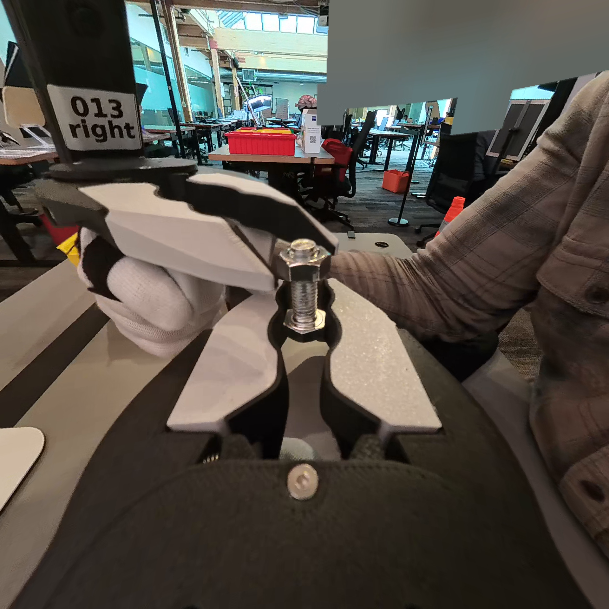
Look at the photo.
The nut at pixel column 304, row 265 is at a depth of 0.081 metres.
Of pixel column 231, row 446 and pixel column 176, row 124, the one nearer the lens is pixel column 231, row 446.
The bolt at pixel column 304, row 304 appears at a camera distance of 0.094 metres.
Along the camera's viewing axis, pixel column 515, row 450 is 0.253 metres out.
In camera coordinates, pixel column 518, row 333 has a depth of 1.540 metres.
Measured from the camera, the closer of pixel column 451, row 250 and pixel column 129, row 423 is pixel column 129, row 423.
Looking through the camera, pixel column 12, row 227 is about 1.741 metres away.
